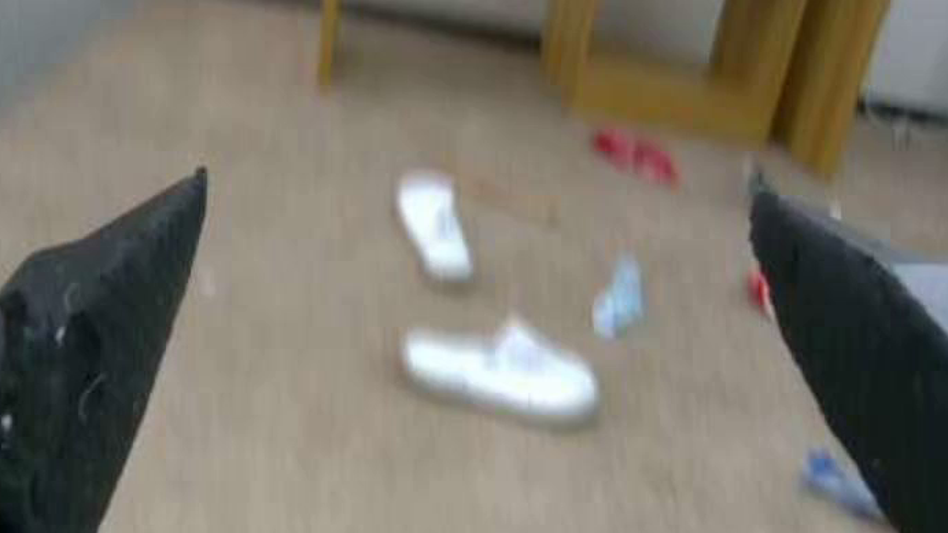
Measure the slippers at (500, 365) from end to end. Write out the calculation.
Physical size ≈ 26.6 cm
Edges: (403, 340), (598, 390)
Size in the image = √((598 - 403)² + (390 - 340)²) = 201 px
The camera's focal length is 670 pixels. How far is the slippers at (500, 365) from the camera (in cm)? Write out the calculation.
Depth = focal length · physical size / size in the image = 670 · 26.6 / 201 = 88.7 cm
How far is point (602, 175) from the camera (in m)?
1.518
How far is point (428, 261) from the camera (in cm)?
106.5
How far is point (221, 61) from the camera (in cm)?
163.3
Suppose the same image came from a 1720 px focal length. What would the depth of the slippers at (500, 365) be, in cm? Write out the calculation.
Depth = focal length · physical size / size in the image = 1720 · 26.6 / 201 = 227.6 cm
